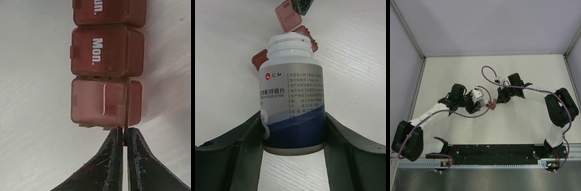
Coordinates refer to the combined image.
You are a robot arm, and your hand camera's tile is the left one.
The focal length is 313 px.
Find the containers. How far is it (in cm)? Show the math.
Location: (106, 51)
Edges: (71, 51), (143, 51)
Apparent size = 143 - 71 = 72 px
Physical size: about 4.1 cm
Distance = focal length * physical size / apparent size = 313 * 4.1 / 72 = 17.8 cm
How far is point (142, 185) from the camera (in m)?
0.082
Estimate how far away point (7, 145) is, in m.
0.239
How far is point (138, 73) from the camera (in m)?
0.176
